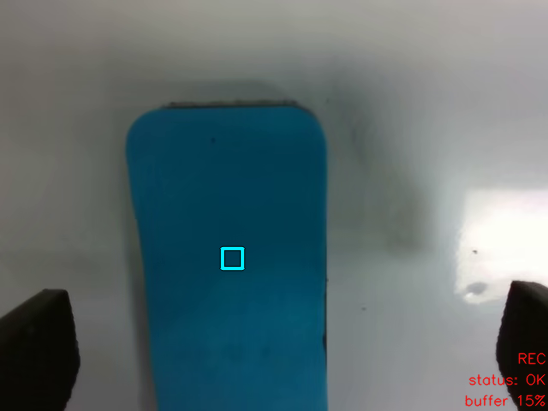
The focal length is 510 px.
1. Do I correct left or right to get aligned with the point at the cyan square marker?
left
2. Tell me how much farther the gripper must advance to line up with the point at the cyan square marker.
1.0 inches
